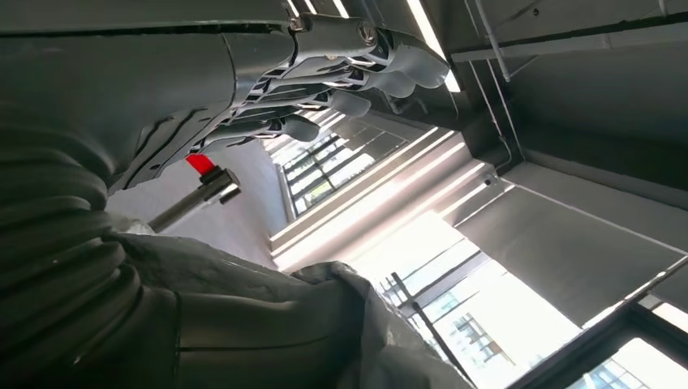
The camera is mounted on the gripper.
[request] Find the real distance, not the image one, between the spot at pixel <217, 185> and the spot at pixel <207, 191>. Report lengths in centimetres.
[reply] It's about 3.0 centimetres.
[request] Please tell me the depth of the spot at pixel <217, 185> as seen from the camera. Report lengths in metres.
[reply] Roughly 0.925 metres.
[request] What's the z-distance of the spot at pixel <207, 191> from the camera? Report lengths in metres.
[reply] Estimated at 0.926 metres.
